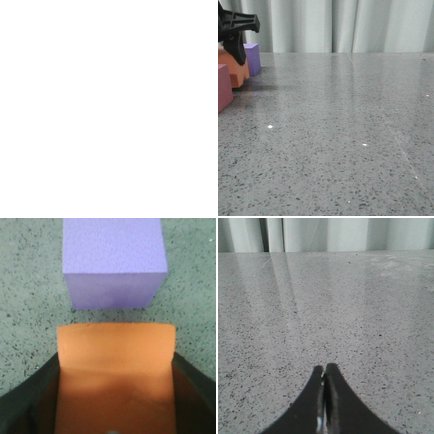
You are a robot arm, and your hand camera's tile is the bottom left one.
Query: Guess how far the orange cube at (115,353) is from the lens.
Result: Roughly 10.8 cm.
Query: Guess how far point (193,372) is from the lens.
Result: Roughly 9.3 cm.
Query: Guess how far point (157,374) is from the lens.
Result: Roughly 10.5 cm.
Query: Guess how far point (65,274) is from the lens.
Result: Roughly 12.4 cm.
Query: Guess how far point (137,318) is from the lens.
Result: Roughly 17.9 cm.
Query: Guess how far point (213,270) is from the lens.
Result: Roughly 19.5 cm.
